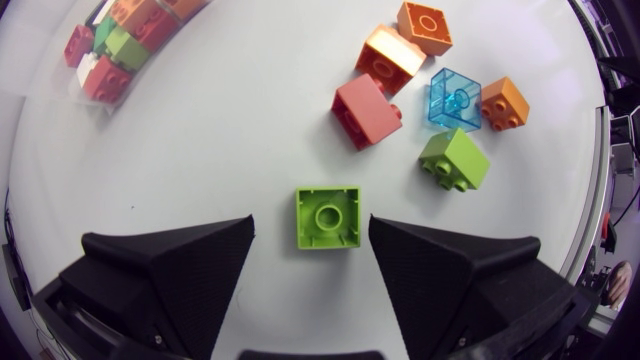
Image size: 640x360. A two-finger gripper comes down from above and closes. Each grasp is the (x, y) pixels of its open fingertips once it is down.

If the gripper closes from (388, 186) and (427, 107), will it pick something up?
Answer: No

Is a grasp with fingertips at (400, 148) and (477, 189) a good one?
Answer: Yes

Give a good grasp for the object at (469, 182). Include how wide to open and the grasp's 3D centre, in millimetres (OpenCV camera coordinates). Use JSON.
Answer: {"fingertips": [[422, 206], [462, 124]], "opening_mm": 61, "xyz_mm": [84, 0, 124]}

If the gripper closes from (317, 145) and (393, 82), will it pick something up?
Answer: No

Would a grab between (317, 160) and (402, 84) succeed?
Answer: No

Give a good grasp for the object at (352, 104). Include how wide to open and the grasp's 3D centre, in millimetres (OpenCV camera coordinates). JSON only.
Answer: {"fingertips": [[325, 78], [393, 160]], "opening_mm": 62, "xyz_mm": [28, -25, 126]}

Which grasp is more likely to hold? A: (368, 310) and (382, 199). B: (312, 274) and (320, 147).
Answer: B

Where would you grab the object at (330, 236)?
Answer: [[278, 214], [374, 212]]

